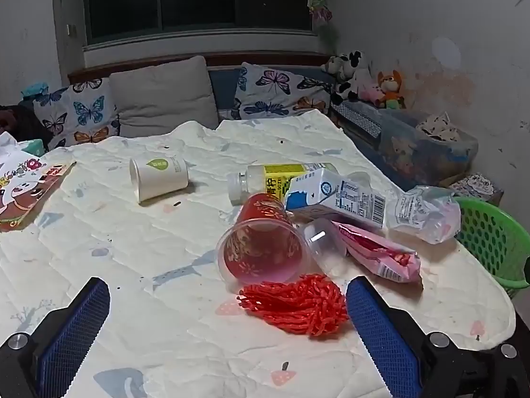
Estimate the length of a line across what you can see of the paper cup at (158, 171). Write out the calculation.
Physical size ~ 6.3 cm
Edges: (153, 155), (165, 193)
Size in the image = sqrt((165 - 153)**2 + (193 - 155)**2) = 40 px
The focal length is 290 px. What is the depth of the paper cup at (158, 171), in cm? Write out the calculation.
Depth = focal length * physical size / size in the image = 290 * 6.3 / 40 = 45.7 cm
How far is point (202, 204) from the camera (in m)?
0.449
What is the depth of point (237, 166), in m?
0.558
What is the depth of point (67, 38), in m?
1.747
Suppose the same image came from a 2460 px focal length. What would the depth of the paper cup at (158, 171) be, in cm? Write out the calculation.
Depth = focal length * physical size / size in the image = 2460 * 6.3 / 40 = 387.4 cm
